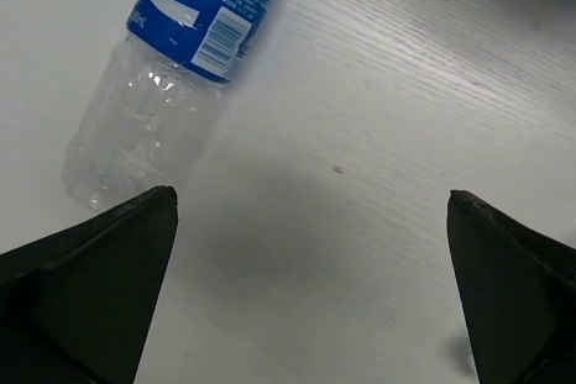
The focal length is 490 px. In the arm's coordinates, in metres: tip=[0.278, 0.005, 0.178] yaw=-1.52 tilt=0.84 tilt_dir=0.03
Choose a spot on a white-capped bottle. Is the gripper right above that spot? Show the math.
White-capped bottle: at (188, 29)
Spot straight below the gripper: (315, 159)
Offset right in the image ≈ -0.064 m
Offset up in the image ≈ 0.072 m
Image right, in the arm's axes = (cos(yaw), sin(yaw)) = (cos(-1.52), sin(-1.52)) = (0.051, -0.999)
Image up, in the arm's axes = (-sin(yaw), cos(yaw)) = (0.999, 0.051)
Move = offset right × image right + offset up × image up = -0.064 × (0.051, -0.999) + 0.072 × (0.999, 0.051) = (0.069, 0.068) m
Goal = tip + move = (0.278, 0.005) + (0.069, 0.068) = (0.347, 0.073) m
Length of the move = √(0.069² + 0.068²) = 0.097 m
Lined up (within 0.02 m)? 0.097 ≥ 0.02, so no
